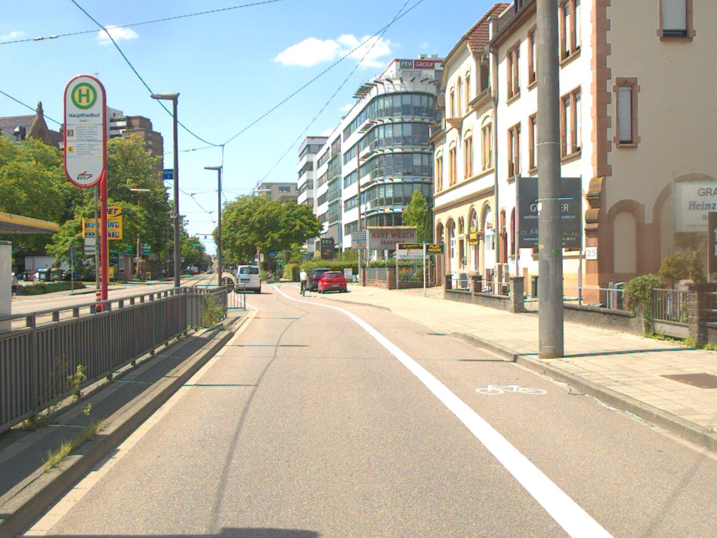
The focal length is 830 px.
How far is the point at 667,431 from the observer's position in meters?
8.07

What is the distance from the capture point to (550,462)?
6.67 m

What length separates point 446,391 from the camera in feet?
34.6

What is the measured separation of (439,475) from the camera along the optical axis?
20.6ft

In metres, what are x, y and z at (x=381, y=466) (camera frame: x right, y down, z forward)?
(0.18, 1.47, 6.53)

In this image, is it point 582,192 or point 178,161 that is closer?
point 178,161

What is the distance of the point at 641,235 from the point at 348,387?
1948cm

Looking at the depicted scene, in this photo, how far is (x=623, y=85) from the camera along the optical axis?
27639 millimetres

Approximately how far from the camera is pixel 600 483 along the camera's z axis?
611 cm

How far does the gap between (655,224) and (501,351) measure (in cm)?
1355

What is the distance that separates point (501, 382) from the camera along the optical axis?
37.0ft

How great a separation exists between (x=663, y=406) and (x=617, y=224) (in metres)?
19.8

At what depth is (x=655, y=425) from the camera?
8.44 m

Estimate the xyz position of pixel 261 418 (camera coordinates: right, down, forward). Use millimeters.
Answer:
(-988, 1444, 8439)

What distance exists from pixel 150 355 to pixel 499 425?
646 centimetres

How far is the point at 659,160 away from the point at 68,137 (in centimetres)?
2184

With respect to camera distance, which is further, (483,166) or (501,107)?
(483,166)

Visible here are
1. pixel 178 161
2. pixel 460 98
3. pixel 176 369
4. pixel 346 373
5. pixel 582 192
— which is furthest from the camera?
pixel 460 98

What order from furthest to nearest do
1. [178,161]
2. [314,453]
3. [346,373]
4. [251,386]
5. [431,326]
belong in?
[431,326]
[178,161]
[346,373]
[251,386]
[314,453]

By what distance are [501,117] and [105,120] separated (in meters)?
30.1

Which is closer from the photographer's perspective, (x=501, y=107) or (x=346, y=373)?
(x=346, y=373)

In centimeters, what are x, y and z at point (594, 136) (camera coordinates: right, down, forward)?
(774, -415, 2758)

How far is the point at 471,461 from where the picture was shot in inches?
265
